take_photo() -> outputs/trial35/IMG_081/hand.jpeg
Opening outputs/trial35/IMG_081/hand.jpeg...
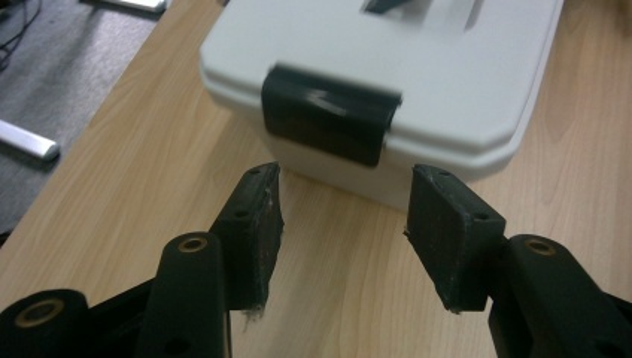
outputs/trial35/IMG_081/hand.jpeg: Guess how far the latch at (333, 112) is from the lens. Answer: roughly 6.4 inches
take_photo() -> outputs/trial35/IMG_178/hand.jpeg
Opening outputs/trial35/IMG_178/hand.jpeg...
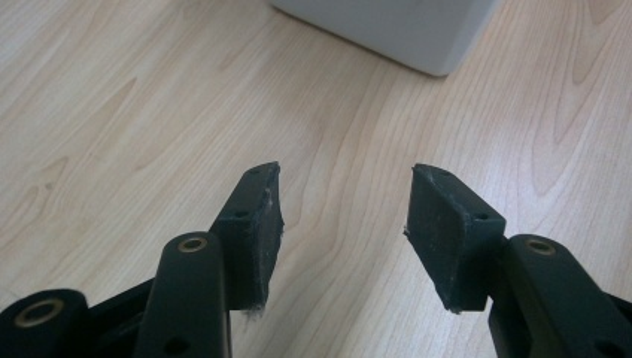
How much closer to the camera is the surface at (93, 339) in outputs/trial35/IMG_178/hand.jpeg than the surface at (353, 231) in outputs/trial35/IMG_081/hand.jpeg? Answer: 8.6 inches
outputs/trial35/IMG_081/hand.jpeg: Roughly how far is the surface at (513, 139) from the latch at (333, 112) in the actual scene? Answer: roughly 3.4 inches
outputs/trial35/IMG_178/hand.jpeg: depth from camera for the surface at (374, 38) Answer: roughly 8.5 inches
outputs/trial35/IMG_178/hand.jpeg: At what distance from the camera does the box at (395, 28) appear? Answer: roughly 7.9 inches
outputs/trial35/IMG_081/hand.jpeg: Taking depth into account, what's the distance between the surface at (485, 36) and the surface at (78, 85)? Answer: roughly 64.1 inches
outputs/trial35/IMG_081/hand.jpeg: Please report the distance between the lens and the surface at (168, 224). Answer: roughly 12.4 inches
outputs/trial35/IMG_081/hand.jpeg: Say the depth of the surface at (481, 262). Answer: roughly 3.0 inches
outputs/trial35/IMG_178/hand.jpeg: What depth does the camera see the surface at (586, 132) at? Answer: roughly 8.0 inches
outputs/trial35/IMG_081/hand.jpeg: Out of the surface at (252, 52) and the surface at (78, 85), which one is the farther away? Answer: the surface at (78, 85)
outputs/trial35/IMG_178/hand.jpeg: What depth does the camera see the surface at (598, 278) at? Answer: roughly 6.7 inches
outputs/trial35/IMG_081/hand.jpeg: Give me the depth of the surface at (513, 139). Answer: roughly 6.0 inches
